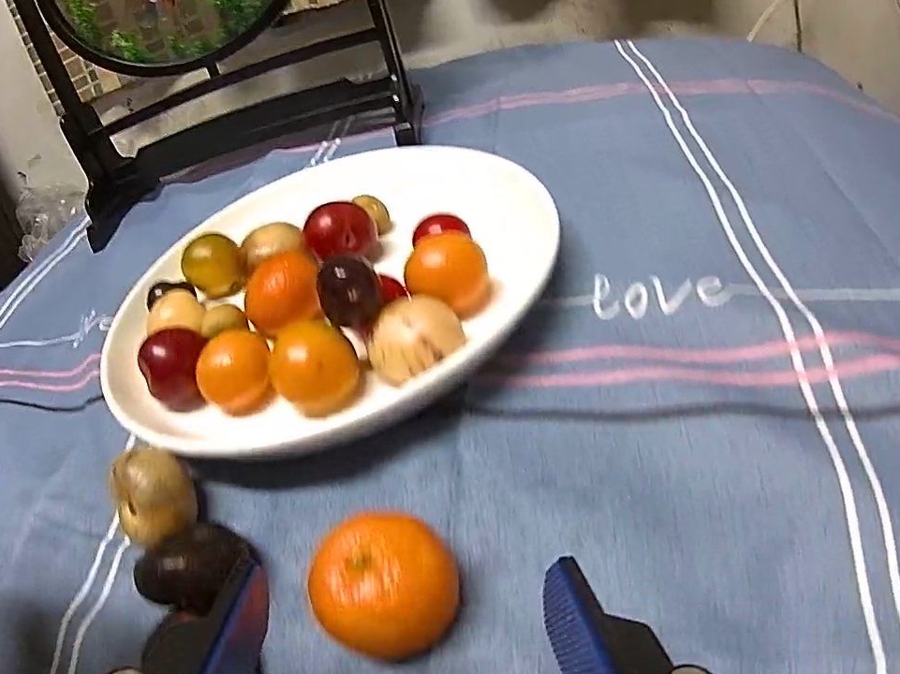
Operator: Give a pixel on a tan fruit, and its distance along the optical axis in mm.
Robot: (153, 491), 207 millimeters
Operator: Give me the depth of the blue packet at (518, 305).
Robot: I can't see the blue packet here.
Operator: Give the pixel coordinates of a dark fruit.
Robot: (191, 570)
